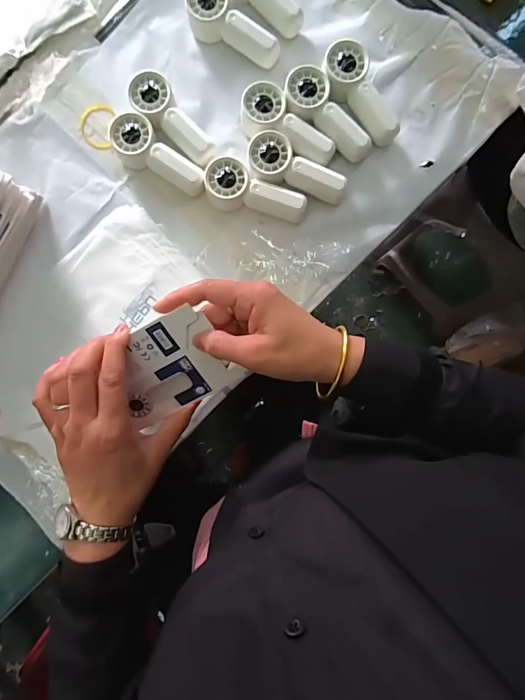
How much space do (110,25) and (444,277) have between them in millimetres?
939

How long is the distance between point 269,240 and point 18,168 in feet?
0.997

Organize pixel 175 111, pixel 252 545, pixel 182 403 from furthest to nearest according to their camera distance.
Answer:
1. pixel 175 111
2. pixel 182 403
3. pixel 252 545

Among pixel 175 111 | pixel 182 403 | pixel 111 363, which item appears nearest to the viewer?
pixel 111 363

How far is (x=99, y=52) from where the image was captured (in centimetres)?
47.1

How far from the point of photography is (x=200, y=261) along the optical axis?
1.495 ft

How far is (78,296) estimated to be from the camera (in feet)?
1.503

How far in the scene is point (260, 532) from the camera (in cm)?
27.6

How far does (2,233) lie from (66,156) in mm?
121

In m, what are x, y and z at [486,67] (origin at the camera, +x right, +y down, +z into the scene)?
(0.244, -0.309, 0.463)

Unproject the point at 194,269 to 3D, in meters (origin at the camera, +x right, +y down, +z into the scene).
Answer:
(-0.078, -0.089, 0.456)

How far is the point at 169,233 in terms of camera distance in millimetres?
456

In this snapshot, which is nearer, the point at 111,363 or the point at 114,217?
the point at 111,363

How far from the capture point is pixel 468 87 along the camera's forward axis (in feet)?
1.516

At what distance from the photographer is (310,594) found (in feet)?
0.725

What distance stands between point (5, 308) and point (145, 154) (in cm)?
23.6

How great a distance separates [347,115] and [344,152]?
0.034 m

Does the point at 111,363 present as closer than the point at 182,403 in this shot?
Yes

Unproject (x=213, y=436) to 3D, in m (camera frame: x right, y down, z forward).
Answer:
(-0.149, 0.258, 1.182)

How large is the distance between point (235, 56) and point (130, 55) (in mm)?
121

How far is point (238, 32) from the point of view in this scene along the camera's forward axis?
44.4 centimetres

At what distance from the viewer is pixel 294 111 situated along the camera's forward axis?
441 mm

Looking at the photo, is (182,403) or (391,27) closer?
(182,403)
